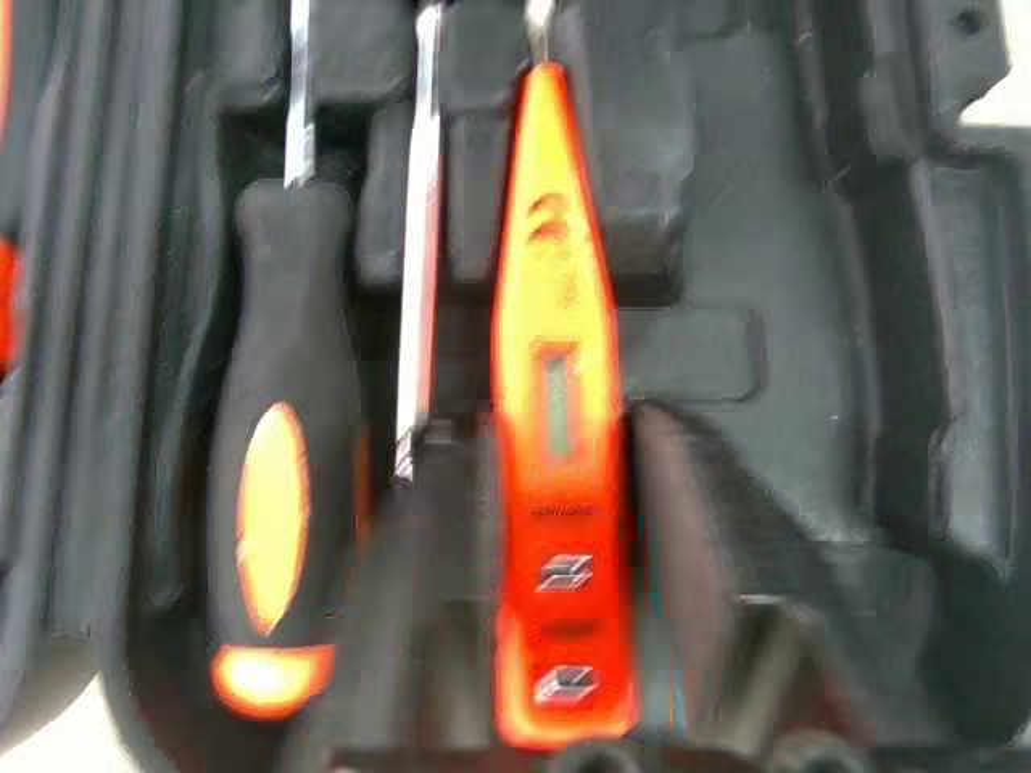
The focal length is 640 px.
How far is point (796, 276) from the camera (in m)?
0.117
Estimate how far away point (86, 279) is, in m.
0.094
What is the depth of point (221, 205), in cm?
10.2
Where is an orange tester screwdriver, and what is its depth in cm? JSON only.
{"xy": [564, 667], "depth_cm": 9.4}
